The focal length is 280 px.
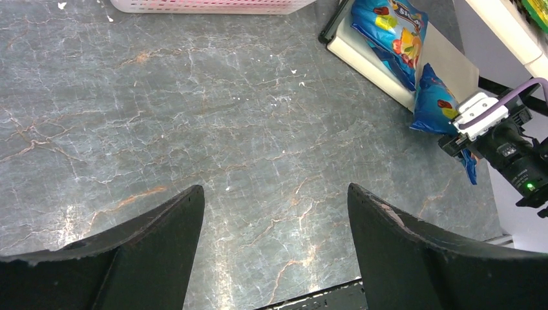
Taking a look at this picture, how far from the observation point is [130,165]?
0.32m

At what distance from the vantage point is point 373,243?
10.9 cm

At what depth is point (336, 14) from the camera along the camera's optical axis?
19.23 inches

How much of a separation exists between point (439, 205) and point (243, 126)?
47.2 centimetres

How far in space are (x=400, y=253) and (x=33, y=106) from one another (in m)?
0.36

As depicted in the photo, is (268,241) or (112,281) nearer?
(112,281)

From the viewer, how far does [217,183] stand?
1.214 ft

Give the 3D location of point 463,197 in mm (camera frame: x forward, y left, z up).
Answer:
(651, -434, -99)

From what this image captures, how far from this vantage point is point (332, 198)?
46.0 cm

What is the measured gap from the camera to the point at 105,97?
32.2 cm

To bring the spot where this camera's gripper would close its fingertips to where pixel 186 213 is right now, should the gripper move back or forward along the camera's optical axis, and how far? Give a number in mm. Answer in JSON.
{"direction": "back", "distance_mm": 30}

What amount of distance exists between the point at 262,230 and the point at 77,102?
0.893ft

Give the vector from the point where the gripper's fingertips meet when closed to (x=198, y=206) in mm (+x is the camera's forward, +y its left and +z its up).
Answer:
(-13, 37, -6)

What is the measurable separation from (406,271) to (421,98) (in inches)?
20.98

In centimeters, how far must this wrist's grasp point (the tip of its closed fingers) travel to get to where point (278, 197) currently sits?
26.5

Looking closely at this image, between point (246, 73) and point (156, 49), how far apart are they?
0.417ft

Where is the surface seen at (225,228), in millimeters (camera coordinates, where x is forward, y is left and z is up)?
(365, 69, -94)

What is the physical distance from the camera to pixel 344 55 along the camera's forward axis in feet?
1.68

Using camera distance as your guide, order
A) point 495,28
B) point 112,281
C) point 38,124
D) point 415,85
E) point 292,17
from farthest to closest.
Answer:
1. point 415,85
2. point 292,17
3. point 495,28
4. point 38,124
5. point 112,281

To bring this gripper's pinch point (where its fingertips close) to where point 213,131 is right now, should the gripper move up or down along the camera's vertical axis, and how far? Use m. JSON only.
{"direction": "up", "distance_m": 0.052}

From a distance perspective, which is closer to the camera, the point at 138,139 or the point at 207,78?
the point at 138,139

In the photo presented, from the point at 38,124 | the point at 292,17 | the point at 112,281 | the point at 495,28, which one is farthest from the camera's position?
the point at 292,17

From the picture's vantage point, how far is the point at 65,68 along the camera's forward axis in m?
0.31

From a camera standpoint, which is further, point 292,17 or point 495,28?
point 292,17

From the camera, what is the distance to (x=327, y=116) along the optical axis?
48.7 cm

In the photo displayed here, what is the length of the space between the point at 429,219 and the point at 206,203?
0.47 metres

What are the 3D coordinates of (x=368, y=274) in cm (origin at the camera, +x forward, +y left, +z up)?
(11.5, -3.7, -4.9)
